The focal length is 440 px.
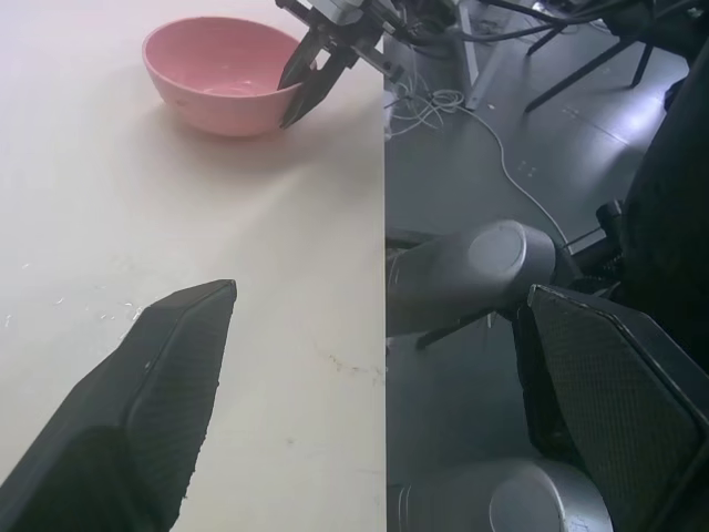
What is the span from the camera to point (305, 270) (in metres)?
0.281

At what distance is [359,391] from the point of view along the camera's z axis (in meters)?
0.244

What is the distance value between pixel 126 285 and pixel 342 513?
0.176m

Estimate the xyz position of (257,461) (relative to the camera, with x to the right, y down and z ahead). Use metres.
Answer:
(-0.049, 0.098, 0.218)

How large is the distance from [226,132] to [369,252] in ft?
0.462

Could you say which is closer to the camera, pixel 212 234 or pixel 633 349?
pixel 633 349

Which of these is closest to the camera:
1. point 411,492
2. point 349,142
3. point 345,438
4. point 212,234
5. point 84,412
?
point 84,412

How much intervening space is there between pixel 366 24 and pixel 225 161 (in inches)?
5.49

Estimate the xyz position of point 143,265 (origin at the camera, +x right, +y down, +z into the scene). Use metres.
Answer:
(-0.129, -0.001, 0.266)

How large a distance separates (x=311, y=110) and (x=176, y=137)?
10.3 centimetres

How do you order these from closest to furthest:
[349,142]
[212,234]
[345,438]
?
[345,438] → [212,234] → [349,142]

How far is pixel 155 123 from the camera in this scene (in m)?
0.326

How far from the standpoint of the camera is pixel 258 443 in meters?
0.223

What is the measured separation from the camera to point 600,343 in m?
0.076

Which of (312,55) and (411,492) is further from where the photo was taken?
(411,492)

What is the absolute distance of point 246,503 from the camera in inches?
8.17

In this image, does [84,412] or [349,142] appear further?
[349,142]

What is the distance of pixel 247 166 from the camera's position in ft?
1.048

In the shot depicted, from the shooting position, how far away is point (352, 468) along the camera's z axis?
0.730 ft

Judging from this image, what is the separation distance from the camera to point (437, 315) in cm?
48.7

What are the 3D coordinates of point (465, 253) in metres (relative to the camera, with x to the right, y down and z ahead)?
(0.112, -0.015, 0.440)

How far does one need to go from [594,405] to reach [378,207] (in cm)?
25.4

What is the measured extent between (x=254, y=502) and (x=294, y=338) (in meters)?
0.087
